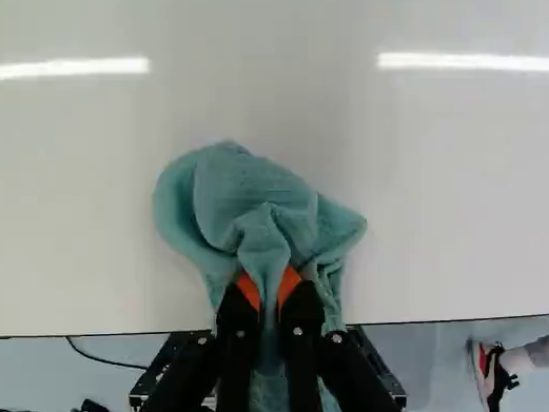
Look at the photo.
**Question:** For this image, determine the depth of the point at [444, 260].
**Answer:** about 8.7 inches

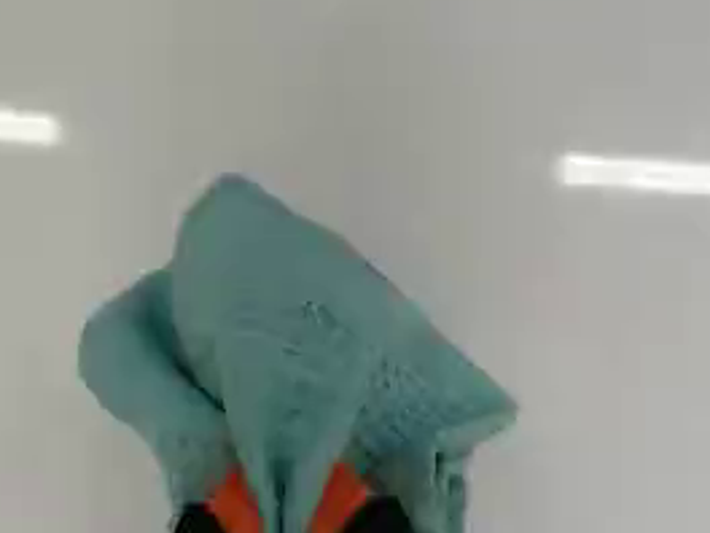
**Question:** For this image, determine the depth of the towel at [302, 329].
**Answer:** about 7.3 inches

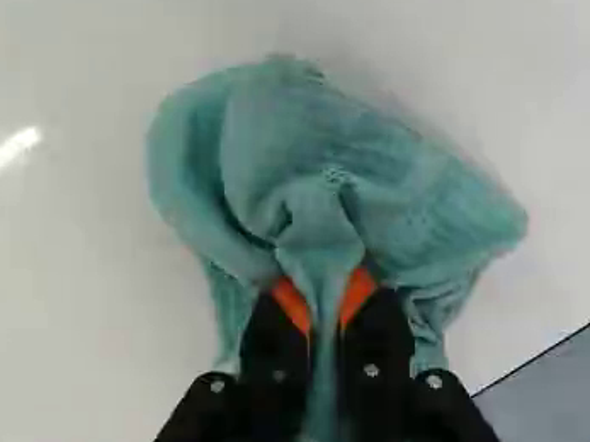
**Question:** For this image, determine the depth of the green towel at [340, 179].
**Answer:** about 6.8 inches

